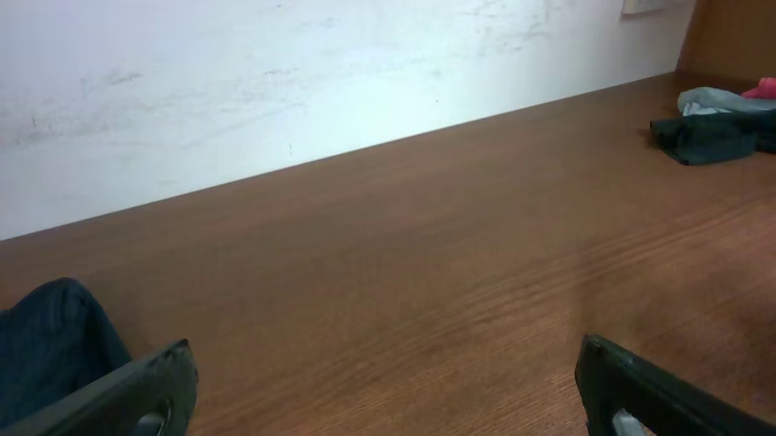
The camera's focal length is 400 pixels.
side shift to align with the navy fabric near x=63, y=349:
left: 0.240 meters
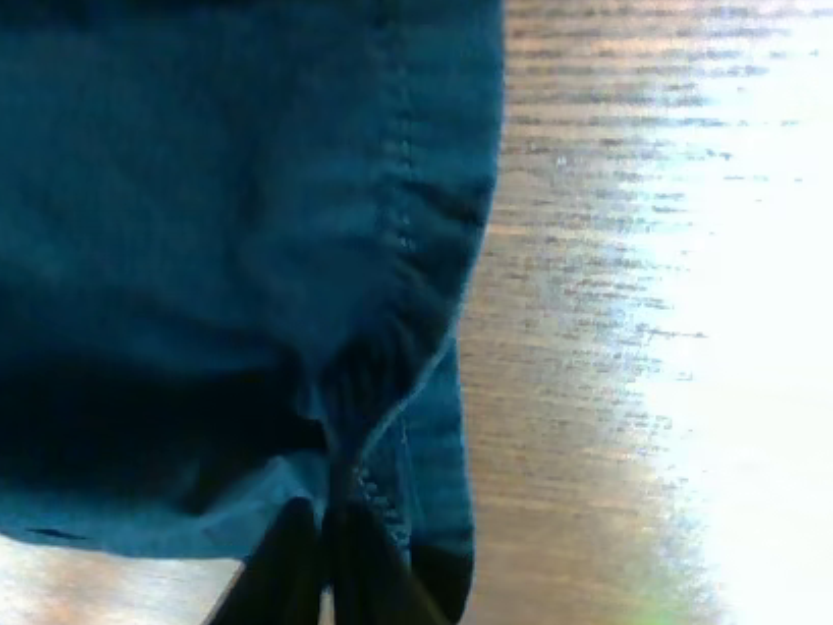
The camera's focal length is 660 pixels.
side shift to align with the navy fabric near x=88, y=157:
left: 0.033 meters
